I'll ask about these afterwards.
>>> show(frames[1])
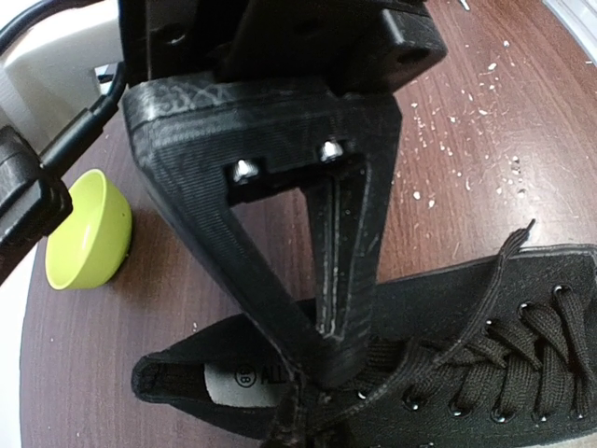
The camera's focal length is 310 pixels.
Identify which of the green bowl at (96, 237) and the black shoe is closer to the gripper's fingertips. the black shoe
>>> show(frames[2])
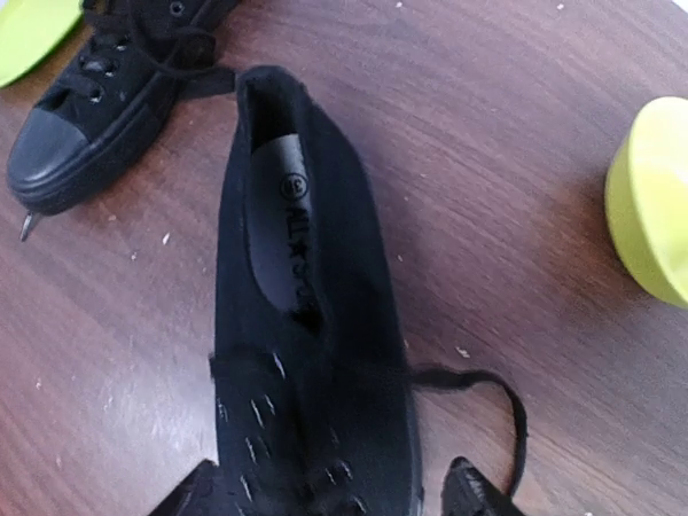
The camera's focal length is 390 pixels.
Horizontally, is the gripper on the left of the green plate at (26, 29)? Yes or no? no
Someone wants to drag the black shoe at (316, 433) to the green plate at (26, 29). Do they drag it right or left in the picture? left
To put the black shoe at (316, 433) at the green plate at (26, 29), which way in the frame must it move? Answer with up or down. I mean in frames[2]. up
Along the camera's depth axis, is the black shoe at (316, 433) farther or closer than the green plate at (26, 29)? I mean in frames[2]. closer
